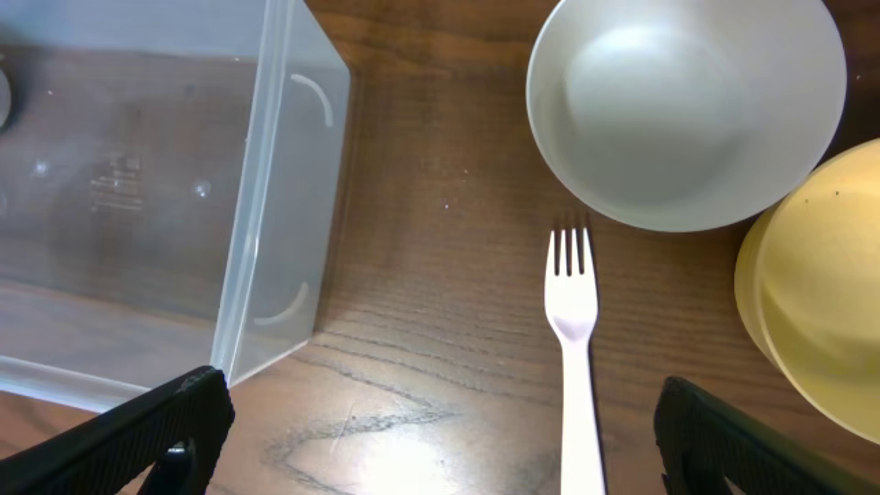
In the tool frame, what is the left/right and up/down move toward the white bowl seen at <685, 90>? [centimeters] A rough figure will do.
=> Right by 12 centimeters / up by 5 centimeters.
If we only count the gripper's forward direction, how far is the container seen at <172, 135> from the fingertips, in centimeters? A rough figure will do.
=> 20 centimeters.
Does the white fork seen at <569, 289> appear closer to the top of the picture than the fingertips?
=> Yes.
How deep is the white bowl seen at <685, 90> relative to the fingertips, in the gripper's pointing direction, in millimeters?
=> 162 millimeters.
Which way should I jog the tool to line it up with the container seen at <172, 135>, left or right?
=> Left.
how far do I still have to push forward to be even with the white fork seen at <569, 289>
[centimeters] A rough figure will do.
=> 12 centimeters.
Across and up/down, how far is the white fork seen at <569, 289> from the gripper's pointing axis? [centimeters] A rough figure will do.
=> Right by 7 centimeters / down by 4 centimeters.
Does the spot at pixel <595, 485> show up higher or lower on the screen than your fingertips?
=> Lower.
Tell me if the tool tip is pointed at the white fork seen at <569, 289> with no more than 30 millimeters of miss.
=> No.
